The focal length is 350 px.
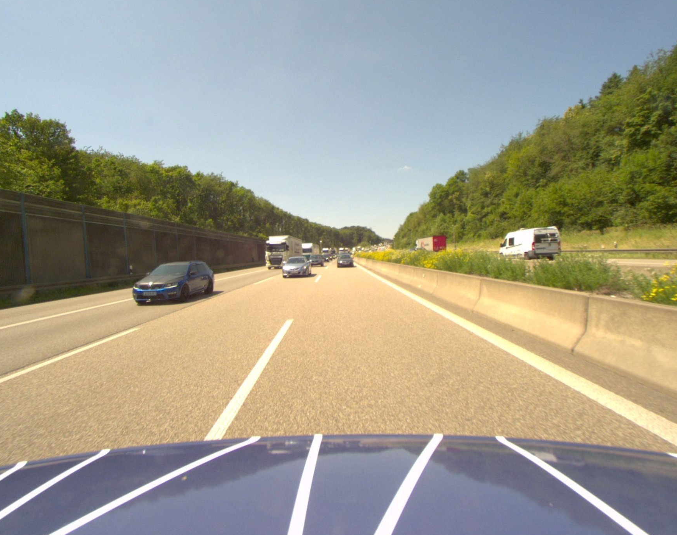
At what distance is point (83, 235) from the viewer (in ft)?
63.8

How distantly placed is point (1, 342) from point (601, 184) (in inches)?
2083

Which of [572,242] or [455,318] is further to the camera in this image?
[572,242]

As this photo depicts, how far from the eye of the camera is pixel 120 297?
16065 millimetres

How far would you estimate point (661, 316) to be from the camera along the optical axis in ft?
16.2

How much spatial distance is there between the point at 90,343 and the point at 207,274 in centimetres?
807

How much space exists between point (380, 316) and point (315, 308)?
92.2 inches

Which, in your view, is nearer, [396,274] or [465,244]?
[396,274]

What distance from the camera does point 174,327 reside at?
8593mm

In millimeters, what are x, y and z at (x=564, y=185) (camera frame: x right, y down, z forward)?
(28652, -10476, 46690)

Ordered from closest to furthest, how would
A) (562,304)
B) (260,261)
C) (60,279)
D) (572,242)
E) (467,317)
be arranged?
(562,304) < (467,317) < (60,279) < (572,242) < (260,261)

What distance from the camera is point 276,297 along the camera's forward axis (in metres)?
13.8

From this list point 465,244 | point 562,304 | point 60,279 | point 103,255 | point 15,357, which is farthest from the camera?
point 465,244

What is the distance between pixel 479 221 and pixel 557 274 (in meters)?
79.3

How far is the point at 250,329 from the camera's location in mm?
8061

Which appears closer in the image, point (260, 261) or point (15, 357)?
point (15, 357)

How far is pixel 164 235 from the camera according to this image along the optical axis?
95.3 ft

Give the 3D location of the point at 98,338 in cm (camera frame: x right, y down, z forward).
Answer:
(-533, 156, 760)

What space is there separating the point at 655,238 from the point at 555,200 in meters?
18.1

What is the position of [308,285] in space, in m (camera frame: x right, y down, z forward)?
(-1.67, 0.92, 18.81)

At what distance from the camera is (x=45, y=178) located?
43.4 metres

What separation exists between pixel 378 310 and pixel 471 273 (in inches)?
133

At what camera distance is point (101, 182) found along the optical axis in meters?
59.1
